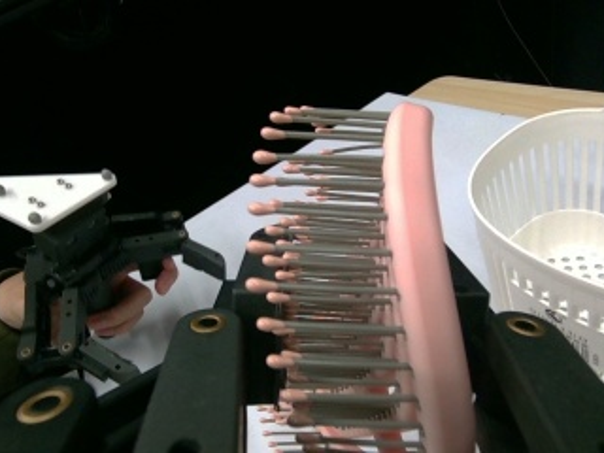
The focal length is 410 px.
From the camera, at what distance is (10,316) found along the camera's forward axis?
1.109 feet

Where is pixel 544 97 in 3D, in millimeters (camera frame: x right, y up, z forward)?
(280, 149, 471)

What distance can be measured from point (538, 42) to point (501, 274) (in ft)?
4.26

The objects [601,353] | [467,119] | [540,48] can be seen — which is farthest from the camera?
[540,48]

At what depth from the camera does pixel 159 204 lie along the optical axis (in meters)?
1.04

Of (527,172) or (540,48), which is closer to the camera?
(527,172)

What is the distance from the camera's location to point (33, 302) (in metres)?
0.27

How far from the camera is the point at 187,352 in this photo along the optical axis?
2.56 inches

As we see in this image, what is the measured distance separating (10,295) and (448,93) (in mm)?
553

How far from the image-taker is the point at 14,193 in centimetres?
25.0

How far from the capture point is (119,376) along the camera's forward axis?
0.25m

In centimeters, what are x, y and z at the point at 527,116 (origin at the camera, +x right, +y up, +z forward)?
(25.1, 12.3, 45.3)

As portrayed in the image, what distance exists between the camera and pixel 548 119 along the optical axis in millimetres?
236

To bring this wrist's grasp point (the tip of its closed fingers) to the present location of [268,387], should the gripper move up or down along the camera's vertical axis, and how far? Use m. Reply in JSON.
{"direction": "down", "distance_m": 0.024}

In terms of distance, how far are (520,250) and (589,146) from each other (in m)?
0.11

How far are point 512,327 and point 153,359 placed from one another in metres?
0.35

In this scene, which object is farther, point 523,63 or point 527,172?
point 523,63

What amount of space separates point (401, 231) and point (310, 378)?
0.104ft

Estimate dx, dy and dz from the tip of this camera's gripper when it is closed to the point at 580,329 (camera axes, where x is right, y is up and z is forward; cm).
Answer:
(10.6, -3.4, 5.5)

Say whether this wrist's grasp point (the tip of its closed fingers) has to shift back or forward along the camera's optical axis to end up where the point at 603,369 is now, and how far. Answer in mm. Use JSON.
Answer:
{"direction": "forward", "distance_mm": 61}

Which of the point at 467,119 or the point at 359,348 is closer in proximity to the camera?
the point at 359,348

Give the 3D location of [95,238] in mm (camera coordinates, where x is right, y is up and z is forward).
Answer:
(-150, -9, 295)

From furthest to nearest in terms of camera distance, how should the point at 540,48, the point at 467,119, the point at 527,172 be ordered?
the point at 540,48 > the point at 467,119 > the point at 527,172

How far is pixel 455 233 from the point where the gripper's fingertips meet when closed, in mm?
252

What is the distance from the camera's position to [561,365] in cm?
6.1

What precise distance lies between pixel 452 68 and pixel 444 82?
0.75m

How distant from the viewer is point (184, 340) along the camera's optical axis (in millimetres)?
68
